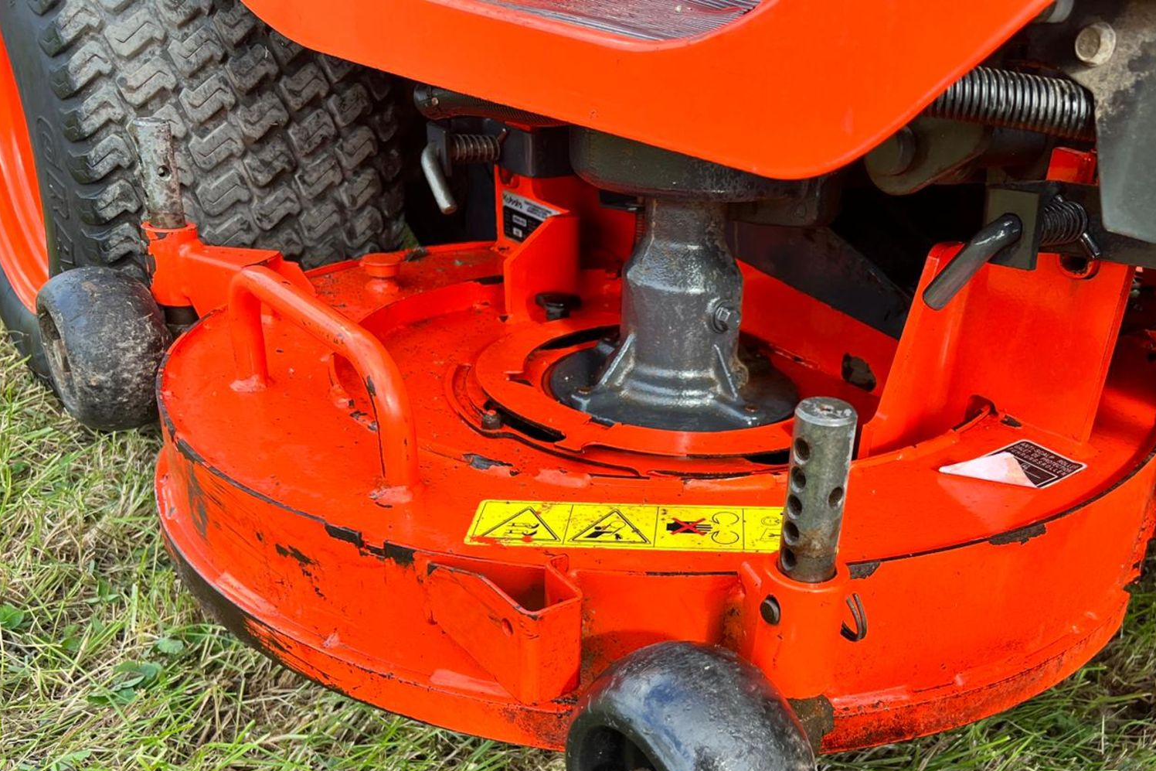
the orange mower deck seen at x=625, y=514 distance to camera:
97.7 centimetres
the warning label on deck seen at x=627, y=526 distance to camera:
96.5 centimetres
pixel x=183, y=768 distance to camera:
108.4 centimetres
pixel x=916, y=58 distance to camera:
79.1 centimetres
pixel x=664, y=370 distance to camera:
113.2 centimetres
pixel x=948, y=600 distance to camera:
95.5 centimetres
